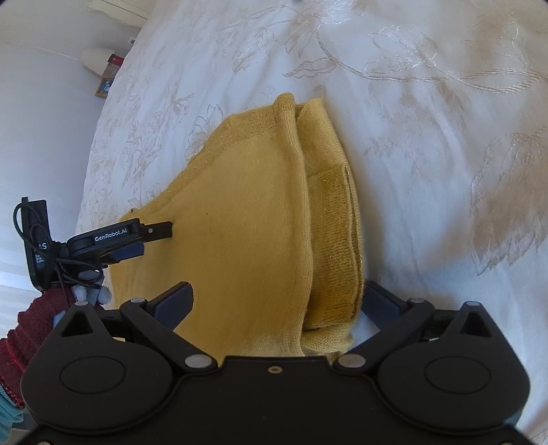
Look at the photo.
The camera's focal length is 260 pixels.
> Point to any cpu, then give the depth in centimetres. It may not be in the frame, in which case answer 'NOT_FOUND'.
NOT_FOUND
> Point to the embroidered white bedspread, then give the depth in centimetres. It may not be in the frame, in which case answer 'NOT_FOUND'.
[448, 136], 10cm
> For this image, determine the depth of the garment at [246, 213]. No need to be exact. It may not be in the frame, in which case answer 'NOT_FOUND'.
18cm.
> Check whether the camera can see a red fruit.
No.
